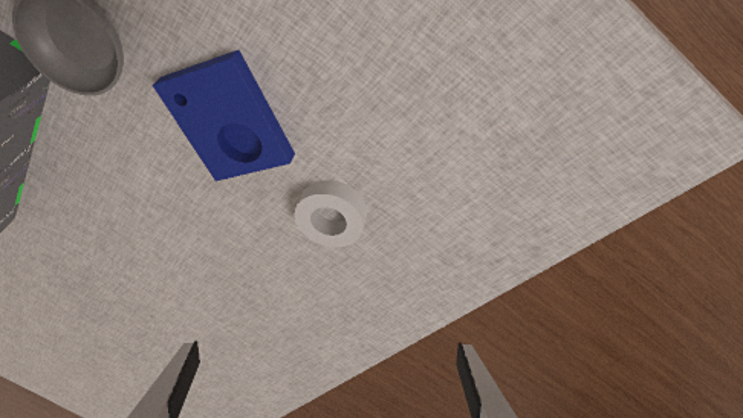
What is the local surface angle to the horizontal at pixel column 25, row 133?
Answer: 90°.
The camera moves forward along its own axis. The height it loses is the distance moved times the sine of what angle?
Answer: 48°.
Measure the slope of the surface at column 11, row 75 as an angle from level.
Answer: 90°.
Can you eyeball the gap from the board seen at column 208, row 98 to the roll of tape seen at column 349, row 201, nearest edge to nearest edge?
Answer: 3 centimeters.
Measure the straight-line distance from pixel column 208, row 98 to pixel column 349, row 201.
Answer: 14 centimeters.
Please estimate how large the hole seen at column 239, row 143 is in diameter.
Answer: 4 centimeters.
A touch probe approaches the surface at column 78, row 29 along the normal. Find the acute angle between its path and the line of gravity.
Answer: 0°.
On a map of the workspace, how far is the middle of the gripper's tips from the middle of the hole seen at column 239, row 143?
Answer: 17 centimeters.
